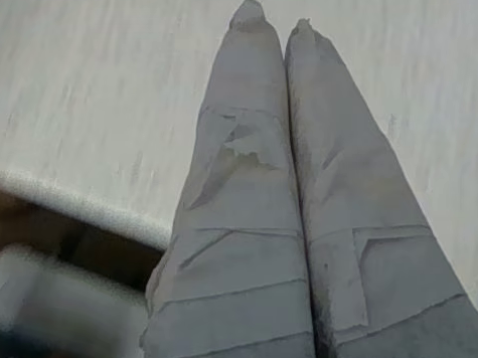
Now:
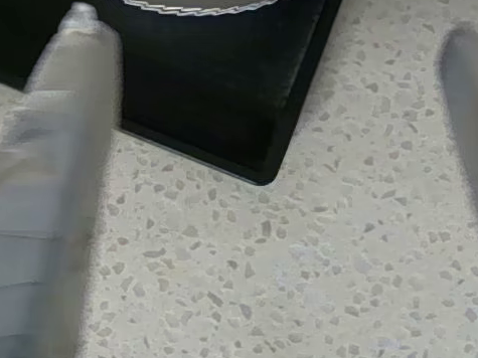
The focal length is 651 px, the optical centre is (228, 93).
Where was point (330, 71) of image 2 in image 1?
out of view
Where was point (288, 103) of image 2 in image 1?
out of view
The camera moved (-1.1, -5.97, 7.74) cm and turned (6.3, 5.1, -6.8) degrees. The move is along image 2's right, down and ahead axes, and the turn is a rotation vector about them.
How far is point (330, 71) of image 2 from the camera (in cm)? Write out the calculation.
In image 1: out of view, so can't triangulate
Estimated depth ≈ 19.0 cm
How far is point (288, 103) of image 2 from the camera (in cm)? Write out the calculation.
In image 1: out of view, so can't triangulate
Estimated depth ≈ 18.4 cm
